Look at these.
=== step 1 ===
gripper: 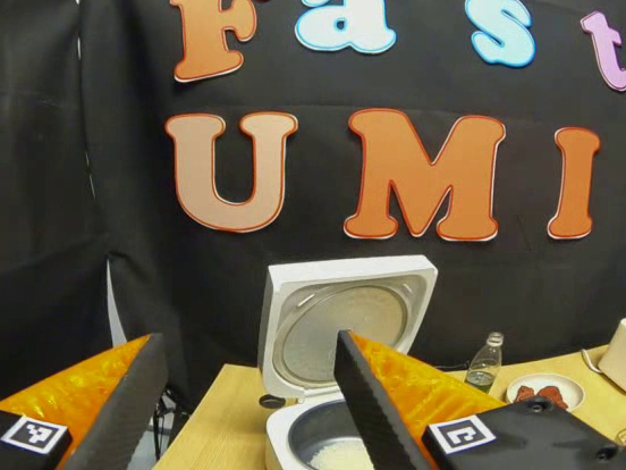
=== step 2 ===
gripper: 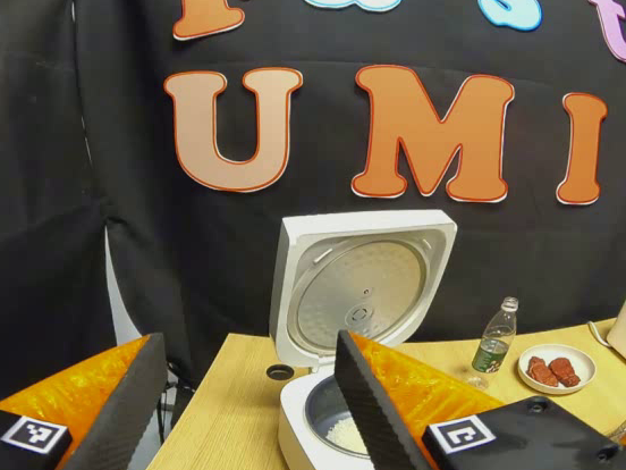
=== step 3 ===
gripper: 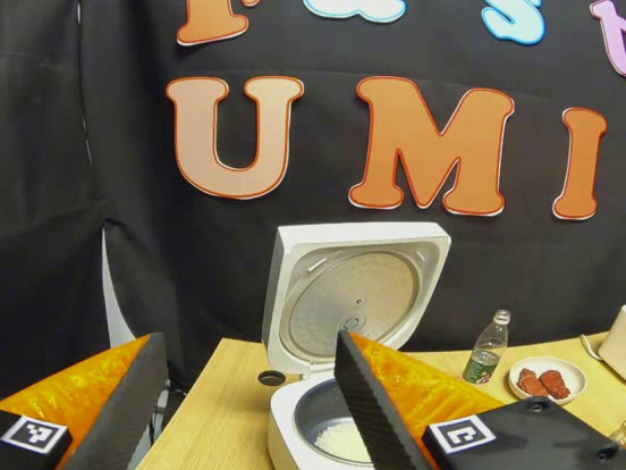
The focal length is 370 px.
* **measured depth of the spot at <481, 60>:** 67 cm.
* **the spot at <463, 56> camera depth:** 67 cm.
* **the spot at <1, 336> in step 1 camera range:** 47 cm.
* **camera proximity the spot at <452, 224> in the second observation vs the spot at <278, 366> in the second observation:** The spot at <452, 224> in the second observation.
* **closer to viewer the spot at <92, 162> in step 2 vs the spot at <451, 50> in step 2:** The spot at <451, 50> in step 2.
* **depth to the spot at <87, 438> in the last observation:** 7 cm.
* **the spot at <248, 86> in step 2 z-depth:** 72 cm.
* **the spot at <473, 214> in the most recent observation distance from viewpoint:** 76 cm.
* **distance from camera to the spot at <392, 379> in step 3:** 12 cm.
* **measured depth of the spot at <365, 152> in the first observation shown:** 76 cm.
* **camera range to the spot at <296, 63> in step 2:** 69 cm.
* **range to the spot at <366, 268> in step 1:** 44 cm.
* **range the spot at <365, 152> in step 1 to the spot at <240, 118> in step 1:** 30 cm.
